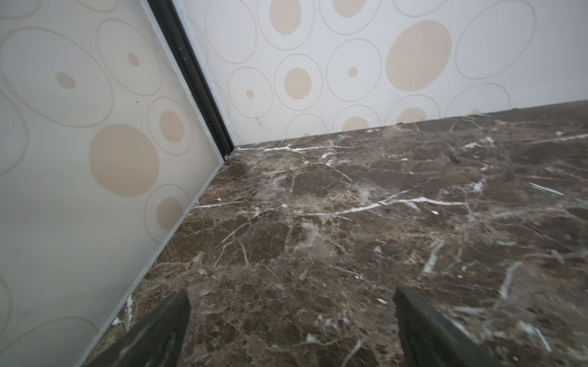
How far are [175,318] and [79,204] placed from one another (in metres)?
0.28

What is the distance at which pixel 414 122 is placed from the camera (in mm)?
394

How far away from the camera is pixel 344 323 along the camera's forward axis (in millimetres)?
178

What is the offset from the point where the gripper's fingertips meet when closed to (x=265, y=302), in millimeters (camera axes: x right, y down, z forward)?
(-26, 63, 112)

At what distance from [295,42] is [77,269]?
1.517ft

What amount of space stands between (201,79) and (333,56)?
28.2cm

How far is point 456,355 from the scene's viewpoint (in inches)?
2.43

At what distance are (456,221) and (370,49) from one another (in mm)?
312

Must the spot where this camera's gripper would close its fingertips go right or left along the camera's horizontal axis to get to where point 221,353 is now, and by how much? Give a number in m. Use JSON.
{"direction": "left", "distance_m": 0.063}

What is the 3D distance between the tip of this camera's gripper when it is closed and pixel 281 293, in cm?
12.9

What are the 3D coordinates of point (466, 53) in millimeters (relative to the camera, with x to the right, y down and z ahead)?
(304, -208, 357)

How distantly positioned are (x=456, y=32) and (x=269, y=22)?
321mm

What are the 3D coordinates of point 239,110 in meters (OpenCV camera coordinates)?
(-0.125, -0.159, 0.495)

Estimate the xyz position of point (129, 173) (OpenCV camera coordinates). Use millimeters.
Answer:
(-252, -12, 320)

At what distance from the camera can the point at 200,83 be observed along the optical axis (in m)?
0.44

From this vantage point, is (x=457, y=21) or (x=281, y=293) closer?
(x=281, y=293)

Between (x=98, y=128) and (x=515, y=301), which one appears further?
(x=98, y=128)

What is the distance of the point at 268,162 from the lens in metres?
0.41

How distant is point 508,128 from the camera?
1.043ft

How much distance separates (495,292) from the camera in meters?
0.17

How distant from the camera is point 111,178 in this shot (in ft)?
0.97

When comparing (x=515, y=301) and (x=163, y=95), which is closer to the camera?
(x=515, y=301)

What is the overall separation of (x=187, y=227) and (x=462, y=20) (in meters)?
0.54

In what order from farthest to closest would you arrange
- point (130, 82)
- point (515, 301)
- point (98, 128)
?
1. point (130, 82)
2. point (98, 128)
3. point (515, 301)

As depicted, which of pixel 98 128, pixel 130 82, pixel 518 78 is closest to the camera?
pixel 98 128

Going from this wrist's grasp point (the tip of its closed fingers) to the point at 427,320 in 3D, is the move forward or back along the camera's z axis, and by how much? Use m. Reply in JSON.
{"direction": "back", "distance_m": 0.021}

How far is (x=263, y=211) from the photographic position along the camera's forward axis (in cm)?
30.8
